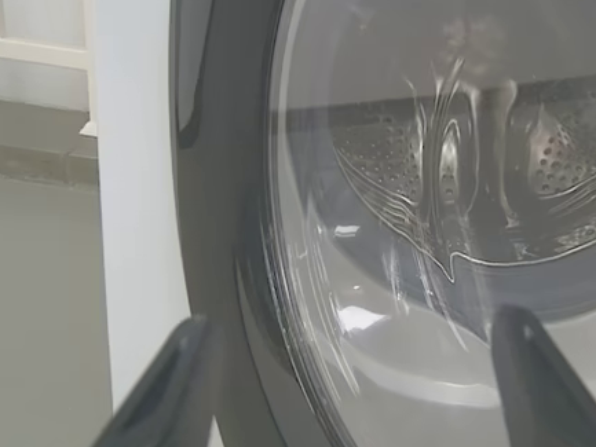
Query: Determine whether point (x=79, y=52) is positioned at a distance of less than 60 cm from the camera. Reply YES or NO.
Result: NO
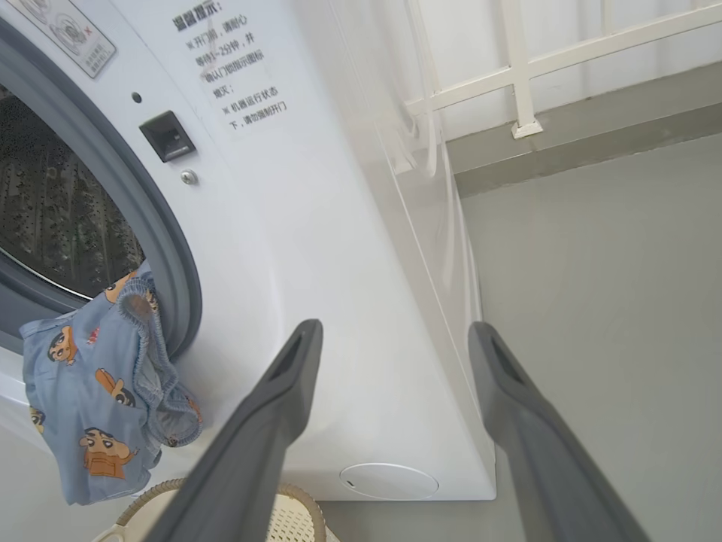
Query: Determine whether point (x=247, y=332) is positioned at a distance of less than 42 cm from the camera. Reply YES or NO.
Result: YES
